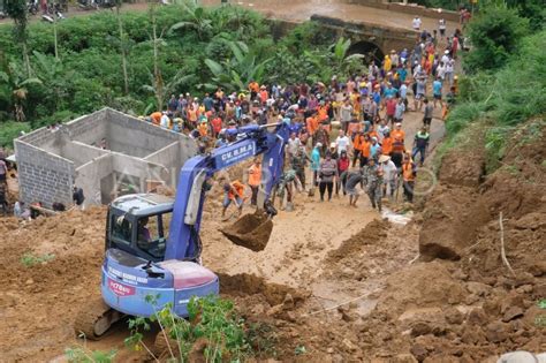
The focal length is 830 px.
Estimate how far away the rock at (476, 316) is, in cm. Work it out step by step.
Edges: (468, 318), (488, 318)
Actual span ≈ 26.4 cm
Span in the image = 488 - 468 = 20 px
Depth = focal length × actual span / span in the image = 830 × 26.4 / 20 = 1095.6 cm
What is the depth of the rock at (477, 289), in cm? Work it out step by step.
Edges: (466, 285), (489, 291)
Actual span ≈ 35.4 cm
Span in the image = √((489 - 466)² + (291 - 285)²) = 24 px
Depth = focal length × actual span / span in the image = 830 × 35.4 / 24 = 1224.2 cm
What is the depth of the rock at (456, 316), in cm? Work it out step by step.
Edges: (444, 314), (466, 314)
Actual span ≈ 29.7 cm
Span in the image = 466 - 444 = 22 px
Depth = focal length × actual span / span in the image = 830 × 29.7 / 22 = 1120.5 cm
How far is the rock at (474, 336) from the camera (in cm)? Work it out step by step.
Edges: (460, 336), (485, 336)
Actual span ≈ 30.6 cm
Span in the image = 485 - 460 = 25 px
Depth = focal length × actual span / span in the image = 830 × 30.6 / 25 = 1015.9 cm
